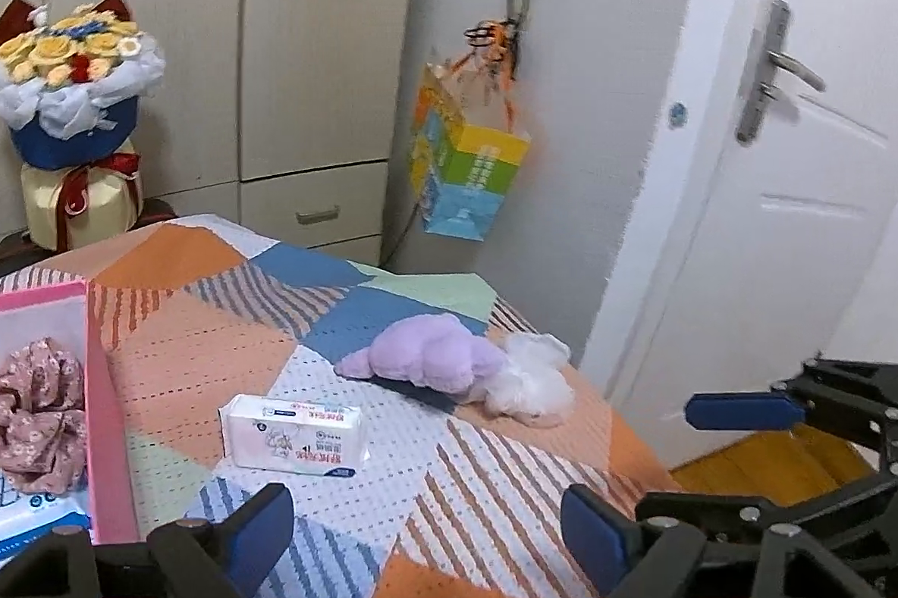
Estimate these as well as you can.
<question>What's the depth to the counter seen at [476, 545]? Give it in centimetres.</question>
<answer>32.1</answer>
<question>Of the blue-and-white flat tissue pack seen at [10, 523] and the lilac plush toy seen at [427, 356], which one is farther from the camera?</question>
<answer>lilac plush toy</answer>
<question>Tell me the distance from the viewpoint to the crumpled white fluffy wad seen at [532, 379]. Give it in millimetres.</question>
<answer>393</answer>
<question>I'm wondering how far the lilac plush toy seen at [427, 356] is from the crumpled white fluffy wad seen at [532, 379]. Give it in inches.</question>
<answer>3.2</answer>
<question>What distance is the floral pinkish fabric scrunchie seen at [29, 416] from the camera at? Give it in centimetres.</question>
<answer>24.0</answer>
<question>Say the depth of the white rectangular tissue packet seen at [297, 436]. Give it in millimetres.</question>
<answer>328</answer>
